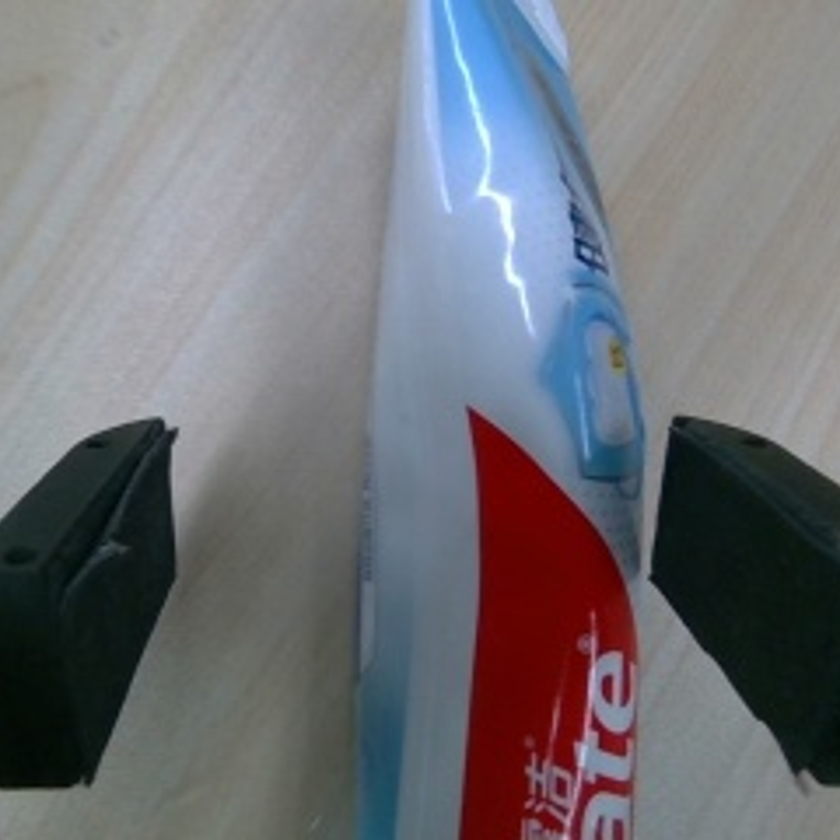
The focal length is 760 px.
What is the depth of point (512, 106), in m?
0.11
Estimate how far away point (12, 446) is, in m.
0.13
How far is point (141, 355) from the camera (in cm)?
13.6
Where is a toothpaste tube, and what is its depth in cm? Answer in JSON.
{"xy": [505, 425], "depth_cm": 10.2}
